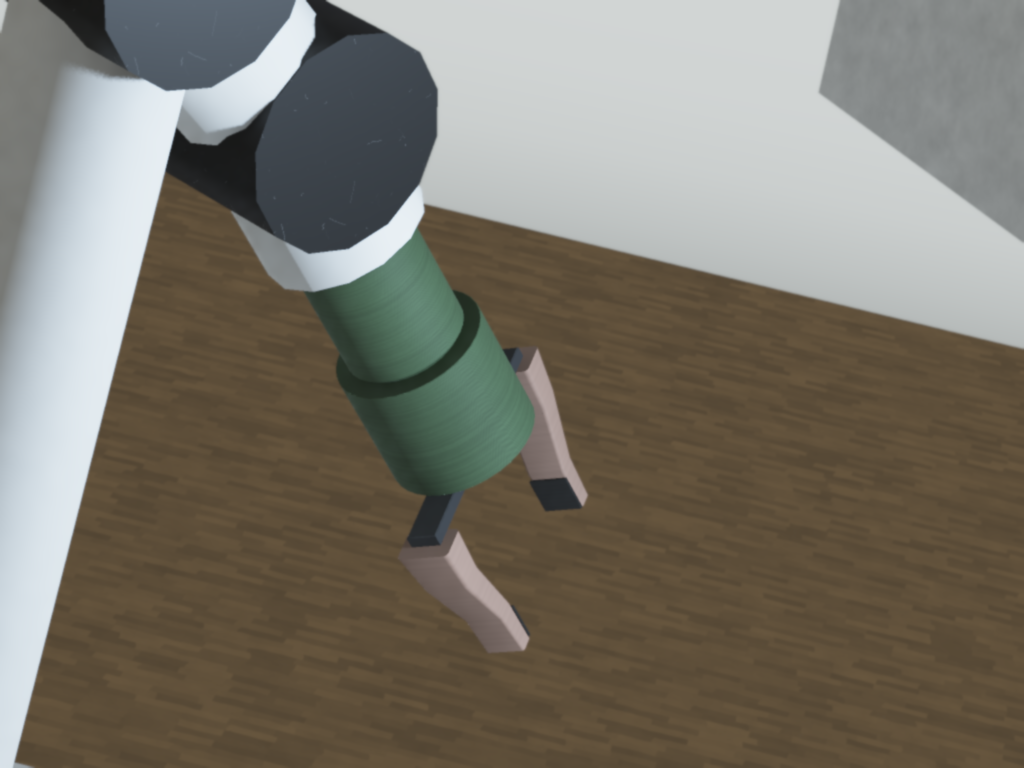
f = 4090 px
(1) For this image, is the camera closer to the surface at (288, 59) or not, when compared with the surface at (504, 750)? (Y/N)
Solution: Y.
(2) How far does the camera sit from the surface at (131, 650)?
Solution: Around 4.64 m.
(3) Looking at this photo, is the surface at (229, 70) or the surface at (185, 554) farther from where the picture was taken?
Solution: The surface at (185, 554).
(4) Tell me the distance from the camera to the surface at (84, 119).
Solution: Around 1.45 m.
